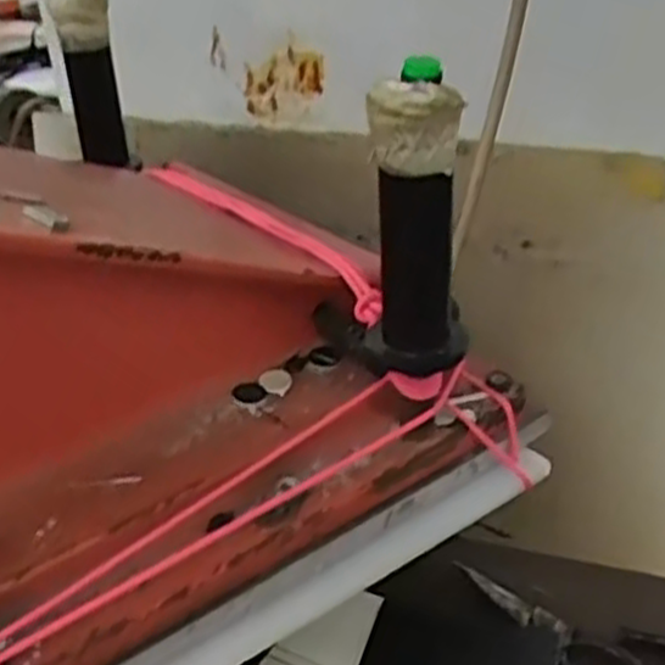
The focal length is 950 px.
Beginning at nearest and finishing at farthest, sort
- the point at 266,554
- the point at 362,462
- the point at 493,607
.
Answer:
the point at 266,554 → the point at 362,462 → the point at 493,607

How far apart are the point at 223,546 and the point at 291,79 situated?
0.400m

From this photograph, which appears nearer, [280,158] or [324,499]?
[324,499]

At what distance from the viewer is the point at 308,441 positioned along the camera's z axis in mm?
464

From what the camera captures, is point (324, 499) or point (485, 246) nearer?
point (324, 499)

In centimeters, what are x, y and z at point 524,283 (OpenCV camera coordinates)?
(14.4, -3.7, 72.1)

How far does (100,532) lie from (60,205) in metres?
0.229

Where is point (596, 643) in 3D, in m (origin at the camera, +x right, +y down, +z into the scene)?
(0.144, 0.170, 0.515)

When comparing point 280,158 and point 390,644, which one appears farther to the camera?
point 280,158

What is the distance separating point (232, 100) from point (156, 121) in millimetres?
71

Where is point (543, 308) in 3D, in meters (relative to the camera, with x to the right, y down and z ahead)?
(0.162, -0.018, 0.738)

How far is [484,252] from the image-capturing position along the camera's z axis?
0.707 metres

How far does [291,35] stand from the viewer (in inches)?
27.14

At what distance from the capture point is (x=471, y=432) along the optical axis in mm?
500

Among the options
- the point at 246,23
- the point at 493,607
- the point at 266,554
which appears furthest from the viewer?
the point at 246,23

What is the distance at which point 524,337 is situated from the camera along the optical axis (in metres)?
0.758

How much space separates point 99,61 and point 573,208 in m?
0.334

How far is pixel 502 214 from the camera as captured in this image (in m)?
0.670

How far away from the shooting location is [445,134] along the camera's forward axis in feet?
1.279

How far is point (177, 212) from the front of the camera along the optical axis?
0.576 metres

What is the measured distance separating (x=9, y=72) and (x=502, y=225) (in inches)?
72.61

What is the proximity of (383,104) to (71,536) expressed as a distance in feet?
0.742

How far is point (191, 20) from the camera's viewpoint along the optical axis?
2.300 feet
